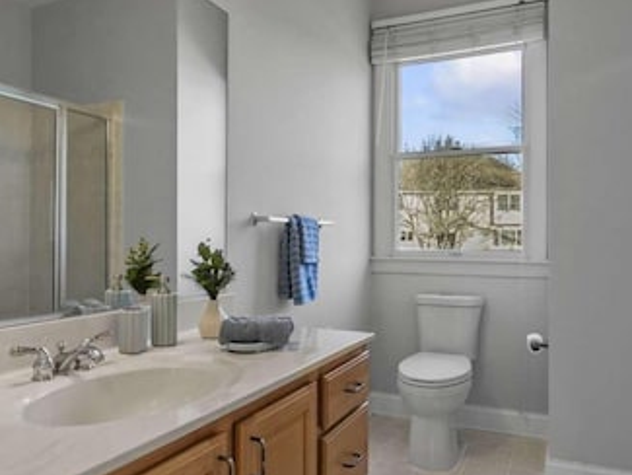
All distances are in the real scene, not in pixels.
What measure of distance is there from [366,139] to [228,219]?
1597 millimetres

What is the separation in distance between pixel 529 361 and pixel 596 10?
1.80 metres

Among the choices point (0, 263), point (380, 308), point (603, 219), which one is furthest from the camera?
point (380, 308)

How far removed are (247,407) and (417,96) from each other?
2720 mm

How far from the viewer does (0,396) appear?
3.32 feet

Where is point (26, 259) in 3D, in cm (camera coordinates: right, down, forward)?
(-72, 6, 130)

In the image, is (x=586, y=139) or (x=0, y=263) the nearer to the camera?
(x=0, y=263)

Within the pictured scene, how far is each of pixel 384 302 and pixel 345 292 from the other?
435 millimetres

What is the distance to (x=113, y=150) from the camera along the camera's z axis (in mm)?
1548

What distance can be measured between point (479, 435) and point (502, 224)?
1224mm

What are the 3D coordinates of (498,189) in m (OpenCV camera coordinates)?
(1.08, -0.27, 3.13)

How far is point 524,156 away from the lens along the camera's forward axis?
10.1ft

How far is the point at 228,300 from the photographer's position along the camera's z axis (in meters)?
2.02

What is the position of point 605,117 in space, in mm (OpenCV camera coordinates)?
(1263, -517, 2337)

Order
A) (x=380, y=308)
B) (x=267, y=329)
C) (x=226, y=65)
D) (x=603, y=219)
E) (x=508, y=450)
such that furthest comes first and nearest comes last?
(x=380, y=308) → (x=508, y=450) → (x=603, y=219) → (x=226, y=65) → (x=267, y=329)

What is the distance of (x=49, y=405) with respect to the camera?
1.05 m

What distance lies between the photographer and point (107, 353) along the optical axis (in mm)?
1398

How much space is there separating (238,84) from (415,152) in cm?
158

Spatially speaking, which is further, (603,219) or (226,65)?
(603,219)

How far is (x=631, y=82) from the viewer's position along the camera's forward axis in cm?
230

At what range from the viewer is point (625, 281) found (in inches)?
90.4

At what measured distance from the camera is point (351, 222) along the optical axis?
3.10m

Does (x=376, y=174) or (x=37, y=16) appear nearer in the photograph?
(x=37, y=16)
